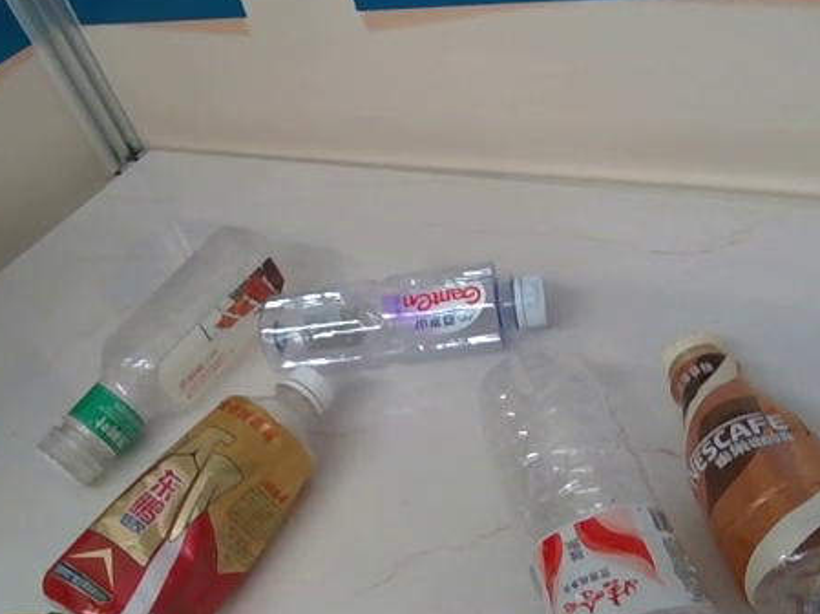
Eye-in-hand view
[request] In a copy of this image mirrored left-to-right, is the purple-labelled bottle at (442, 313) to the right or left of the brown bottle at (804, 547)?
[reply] right
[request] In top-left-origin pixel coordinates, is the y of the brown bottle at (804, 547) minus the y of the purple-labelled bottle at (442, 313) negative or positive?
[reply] positive
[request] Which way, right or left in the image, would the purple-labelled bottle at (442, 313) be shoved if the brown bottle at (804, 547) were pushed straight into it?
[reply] left
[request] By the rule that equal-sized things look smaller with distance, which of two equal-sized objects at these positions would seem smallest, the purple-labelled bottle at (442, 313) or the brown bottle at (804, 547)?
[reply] the purple-labelled bottle
